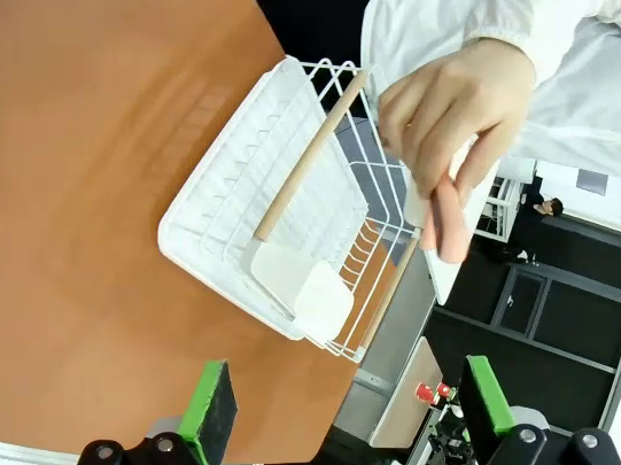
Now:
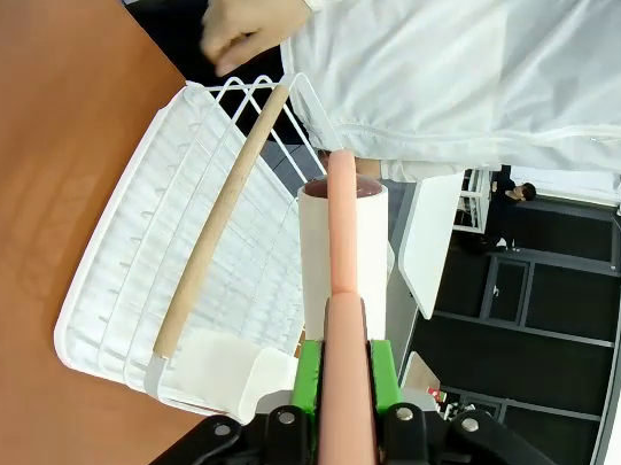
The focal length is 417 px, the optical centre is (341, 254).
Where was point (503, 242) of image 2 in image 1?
[524, 255]
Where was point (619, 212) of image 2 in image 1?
out of view
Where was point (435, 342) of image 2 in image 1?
[445, 340]
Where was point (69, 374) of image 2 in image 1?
[161, 261]
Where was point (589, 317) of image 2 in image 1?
[595, 341]
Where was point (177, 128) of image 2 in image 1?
[273, 89]
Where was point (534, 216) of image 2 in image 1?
[557, 234]
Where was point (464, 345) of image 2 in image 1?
[471, 348]
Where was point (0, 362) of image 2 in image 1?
[114, 236]
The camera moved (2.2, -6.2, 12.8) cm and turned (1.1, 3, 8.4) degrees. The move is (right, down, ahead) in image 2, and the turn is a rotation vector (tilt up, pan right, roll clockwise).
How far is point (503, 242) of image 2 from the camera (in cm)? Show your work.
Same point in image 1: (524, 255)
Lens distortion: too large to triangulate
Depth ≈ 464.2 cm
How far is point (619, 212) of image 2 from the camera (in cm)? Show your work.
Same point in image 1: out of view, so can't triangulate
Depth ≈ 440.3 cm
